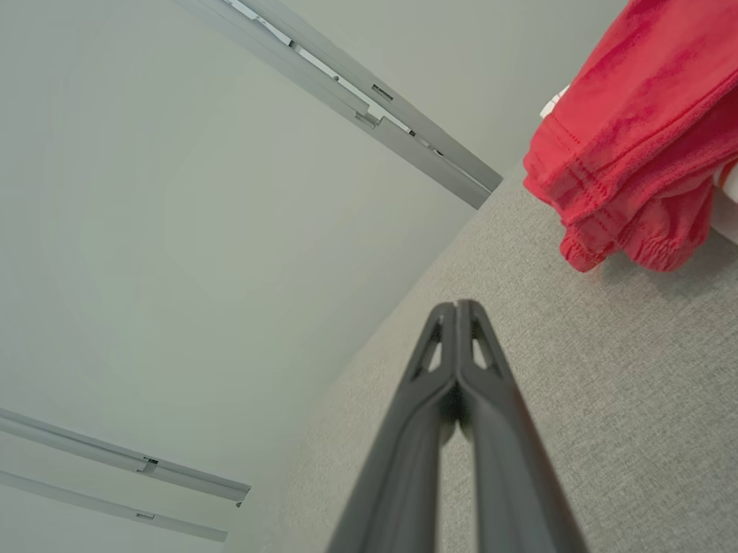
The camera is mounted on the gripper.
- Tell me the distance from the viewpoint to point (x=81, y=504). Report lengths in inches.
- 43.5 in
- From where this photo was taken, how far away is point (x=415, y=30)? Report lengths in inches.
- 25.0 in
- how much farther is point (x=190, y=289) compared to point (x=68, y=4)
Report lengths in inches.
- 9.7 in
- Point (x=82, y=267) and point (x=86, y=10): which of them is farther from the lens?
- point (x=82, y=267)
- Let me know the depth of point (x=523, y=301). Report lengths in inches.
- 11.2 in
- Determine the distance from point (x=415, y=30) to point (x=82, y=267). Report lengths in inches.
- 27.9 in
